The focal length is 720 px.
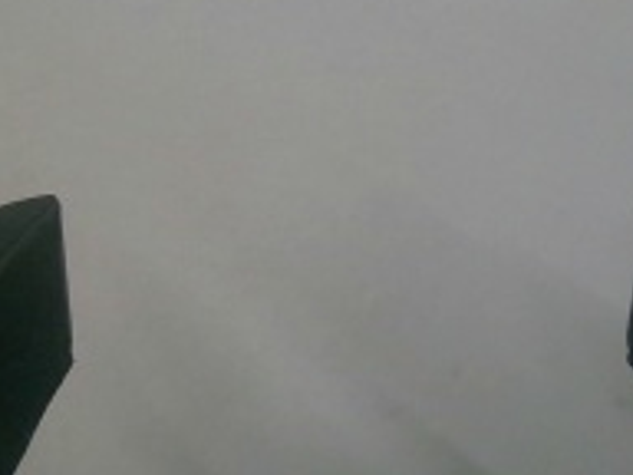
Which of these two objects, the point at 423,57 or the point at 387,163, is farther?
the point at 423,57

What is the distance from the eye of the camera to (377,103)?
19.3 centimetres

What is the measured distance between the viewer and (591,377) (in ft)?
0.46

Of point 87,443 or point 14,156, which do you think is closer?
point 87,443

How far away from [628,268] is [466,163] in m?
0.04

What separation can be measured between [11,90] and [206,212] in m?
0.08

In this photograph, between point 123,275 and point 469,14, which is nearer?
point 123,275

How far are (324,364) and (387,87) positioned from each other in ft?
0.28

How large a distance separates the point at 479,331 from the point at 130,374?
0.07 m

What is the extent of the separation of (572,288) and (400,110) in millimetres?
65

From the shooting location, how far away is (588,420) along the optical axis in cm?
13.6

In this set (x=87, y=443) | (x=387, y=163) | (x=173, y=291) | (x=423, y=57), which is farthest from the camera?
(x=423, y=57)

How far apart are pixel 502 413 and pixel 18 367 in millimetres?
92

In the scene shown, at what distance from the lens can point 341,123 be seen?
0.19m

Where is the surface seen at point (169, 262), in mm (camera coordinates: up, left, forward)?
(-6, 34, 163)

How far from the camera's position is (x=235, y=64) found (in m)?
0.21

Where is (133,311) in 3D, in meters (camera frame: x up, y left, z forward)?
(-0.016, 0.040, 0.155)

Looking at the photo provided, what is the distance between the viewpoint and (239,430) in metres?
0.14

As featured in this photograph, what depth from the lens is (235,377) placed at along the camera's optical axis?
14.4cm

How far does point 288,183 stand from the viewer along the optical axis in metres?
0.18

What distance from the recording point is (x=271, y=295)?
0.513ft

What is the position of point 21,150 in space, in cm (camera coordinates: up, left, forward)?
(2.4, 8.0, 18.8)

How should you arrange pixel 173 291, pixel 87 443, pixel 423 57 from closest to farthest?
pixel 87 443 → pixel 173 291 → pixel 423 57
